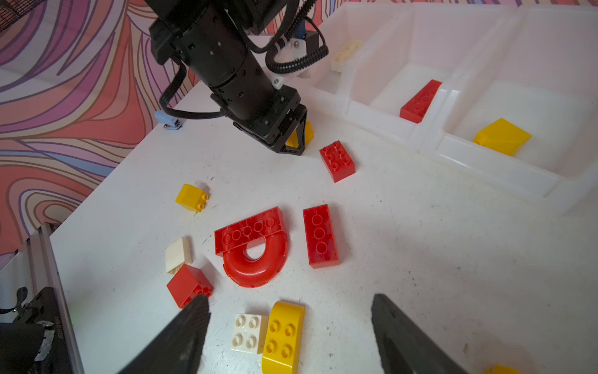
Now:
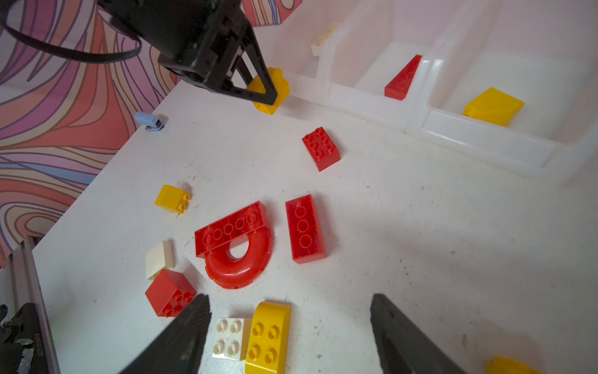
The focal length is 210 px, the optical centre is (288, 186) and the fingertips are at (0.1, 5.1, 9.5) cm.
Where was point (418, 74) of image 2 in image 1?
[435, 101]
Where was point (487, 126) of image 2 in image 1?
[496, 154]
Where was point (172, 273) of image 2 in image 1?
[191, 269]
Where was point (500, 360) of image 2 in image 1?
[498, 368]
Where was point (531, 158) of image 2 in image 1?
[534, 188]
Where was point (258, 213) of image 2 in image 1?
[277, 218]
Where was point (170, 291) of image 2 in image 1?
[191, 286]
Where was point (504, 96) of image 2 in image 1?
[513, 128]
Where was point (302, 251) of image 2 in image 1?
[318, 257]
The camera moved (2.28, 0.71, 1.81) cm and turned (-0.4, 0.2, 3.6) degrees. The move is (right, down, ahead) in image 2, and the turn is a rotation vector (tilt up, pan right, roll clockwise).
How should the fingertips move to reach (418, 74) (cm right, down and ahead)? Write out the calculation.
In image 1: (435, 101)
Lens distortion: small
With the camera's turn undone = (435, 101) rotated by (0.4, -0.2, -3.6) degrees = (429, 90)
Parallax in y = 90 - 74 = 16 px
Pixels from centre = 90 - 186 = -96 px
Depth = (focal length · move down - pixels from centre · move ahead) / parallax = (210 · 0.71 - (-96) · 1.81) / 16 = (149.1 - (-173.76)) / 16 = 322.86 / 16 = 20.2 cm
Right of the camera ≈ 12.6 cm
Down from the camera ≈ -10.1 cm
From the fingertips = (right, down, depth) - fingertips = (12.6, -10.1, 20.2) - (0.1, 5.1, 9.5) = (12.5, -15.2, 10.7) cm
If I closed now, would that point be between the fingertips? no
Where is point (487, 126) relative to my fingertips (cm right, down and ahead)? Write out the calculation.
In image 1: (496, 154)
Lens distortion: small, but non-square pixels can throw off triangulation
Depth ≈ 18.2 cm
Right of the camera ≈ 17.3 cm
Down from the camera ≈ -4.9 cm
From the fingertips = (right, down, depth) - fingertips = (17.3, -4.9, 18.2) - (0.1, 5.1, 9.5) = (17.2, -10.0, 8.7) cm
If I closed now, would that point be between the fingertips? no
